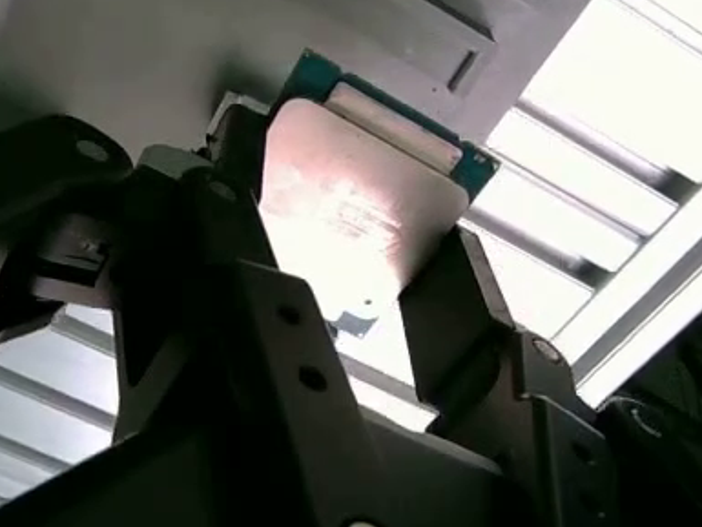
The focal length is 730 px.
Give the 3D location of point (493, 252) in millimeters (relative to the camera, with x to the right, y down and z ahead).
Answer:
(48, -4, 252)

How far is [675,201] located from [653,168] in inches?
0.61

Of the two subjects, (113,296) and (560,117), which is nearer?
(113,296)

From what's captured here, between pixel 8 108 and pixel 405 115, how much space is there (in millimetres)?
138

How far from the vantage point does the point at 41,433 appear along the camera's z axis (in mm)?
304

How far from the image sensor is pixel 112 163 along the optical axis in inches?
4.12

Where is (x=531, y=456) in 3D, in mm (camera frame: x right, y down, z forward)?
(22, 24, 93)

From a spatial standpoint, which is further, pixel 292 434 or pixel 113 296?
pixel 113 296

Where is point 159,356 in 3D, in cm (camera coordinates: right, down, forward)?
(-2.5, 1.2, 9.4)

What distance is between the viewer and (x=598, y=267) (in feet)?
0.841

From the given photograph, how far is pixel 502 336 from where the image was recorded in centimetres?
12.8

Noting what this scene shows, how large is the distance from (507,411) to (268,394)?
0.154ft

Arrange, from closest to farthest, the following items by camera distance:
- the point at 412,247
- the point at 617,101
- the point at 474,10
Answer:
the point at 412,247
the point at 474,10
the point at 617,101

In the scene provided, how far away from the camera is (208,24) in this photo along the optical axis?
7.97 inches

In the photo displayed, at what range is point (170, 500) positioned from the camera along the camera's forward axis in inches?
2.60

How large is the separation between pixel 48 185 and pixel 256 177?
0.040 m

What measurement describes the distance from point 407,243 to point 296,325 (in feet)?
0.223

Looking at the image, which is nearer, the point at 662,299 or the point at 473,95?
the point at 473,95

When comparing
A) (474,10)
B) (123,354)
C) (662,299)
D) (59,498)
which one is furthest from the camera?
(662,299)

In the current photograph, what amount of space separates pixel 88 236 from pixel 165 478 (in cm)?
4.7

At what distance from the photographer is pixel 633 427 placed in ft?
0.364

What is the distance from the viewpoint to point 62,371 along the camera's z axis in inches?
11.19

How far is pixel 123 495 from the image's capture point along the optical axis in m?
0.064
